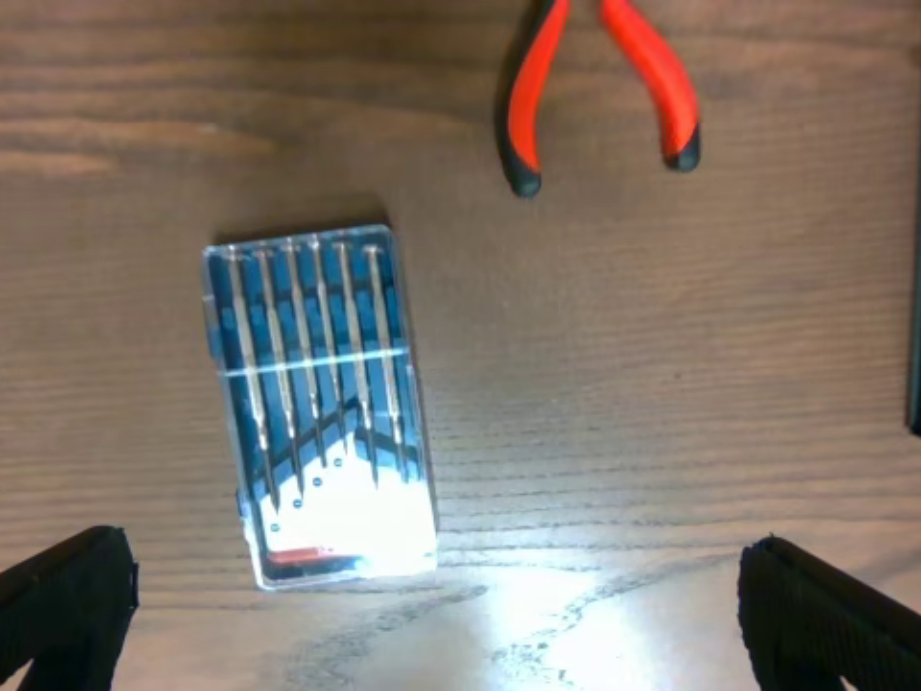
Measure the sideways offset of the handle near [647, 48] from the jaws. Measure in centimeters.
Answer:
7.4 cm right.
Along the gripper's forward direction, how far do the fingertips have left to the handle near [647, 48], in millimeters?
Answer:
Roughly 174 mm.
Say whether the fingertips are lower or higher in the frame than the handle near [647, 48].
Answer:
Lower.
